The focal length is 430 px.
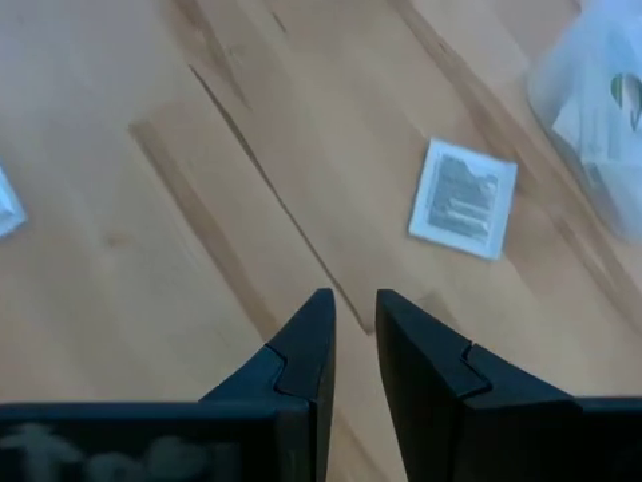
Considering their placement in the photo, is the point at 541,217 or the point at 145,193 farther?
the point at 541,217

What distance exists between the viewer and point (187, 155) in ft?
0.718

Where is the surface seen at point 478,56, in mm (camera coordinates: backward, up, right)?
(-253, 108, 92)

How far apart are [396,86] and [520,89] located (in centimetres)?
7.6

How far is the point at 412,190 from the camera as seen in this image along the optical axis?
232 mm

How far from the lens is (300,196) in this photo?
0.223 metres

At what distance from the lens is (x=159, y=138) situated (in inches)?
8.60

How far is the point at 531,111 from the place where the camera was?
251 millimetres

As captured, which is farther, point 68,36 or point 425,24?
point 425,24

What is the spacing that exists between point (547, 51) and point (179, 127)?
22.1cm

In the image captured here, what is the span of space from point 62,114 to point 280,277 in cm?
13.5

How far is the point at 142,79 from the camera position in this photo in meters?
0.222

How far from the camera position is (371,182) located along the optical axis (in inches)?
9.05

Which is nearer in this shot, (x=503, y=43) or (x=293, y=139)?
(x=293, y=139)

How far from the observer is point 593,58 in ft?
0.789

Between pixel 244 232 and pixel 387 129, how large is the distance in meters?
0.096

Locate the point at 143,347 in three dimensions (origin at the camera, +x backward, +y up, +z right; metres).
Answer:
(-0.201, -0.049, -0.082)

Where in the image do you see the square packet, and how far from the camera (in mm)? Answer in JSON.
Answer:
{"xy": [463, 198], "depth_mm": 234}
